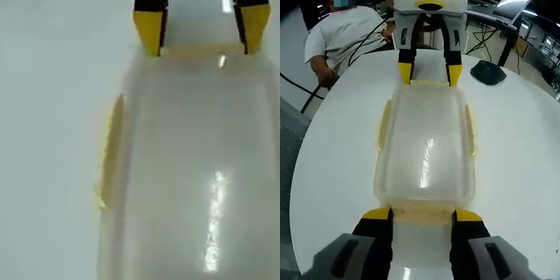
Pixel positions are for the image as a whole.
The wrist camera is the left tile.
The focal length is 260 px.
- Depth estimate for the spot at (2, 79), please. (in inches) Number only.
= 10.6
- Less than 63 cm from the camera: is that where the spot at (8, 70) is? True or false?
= true
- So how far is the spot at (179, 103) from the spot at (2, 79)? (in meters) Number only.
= 0.212
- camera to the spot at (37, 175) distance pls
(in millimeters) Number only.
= 180
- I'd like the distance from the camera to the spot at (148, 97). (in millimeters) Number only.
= 189
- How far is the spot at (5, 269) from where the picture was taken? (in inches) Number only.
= 5.9
